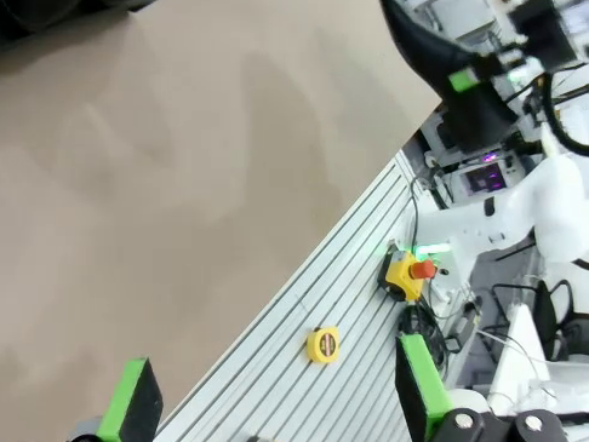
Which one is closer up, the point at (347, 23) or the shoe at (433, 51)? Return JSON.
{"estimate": "shoe at (433, 51)"}
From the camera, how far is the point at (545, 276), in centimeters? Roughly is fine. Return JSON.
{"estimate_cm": 335}
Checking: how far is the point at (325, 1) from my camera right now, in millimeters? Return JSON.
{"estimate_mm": 745}
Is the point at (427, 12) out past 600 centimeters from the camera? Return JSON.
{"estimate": false}
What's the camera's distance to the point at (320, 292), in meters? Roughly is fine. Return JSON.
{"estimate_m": 0.76}
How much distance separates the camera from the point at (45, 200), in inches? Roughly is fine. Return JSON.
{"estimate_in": 14}
